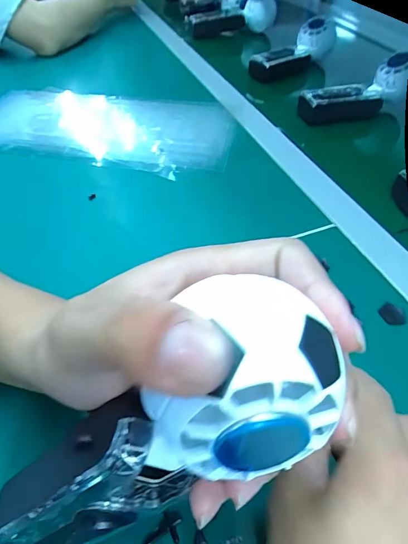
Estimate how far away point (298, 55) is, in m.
0.577
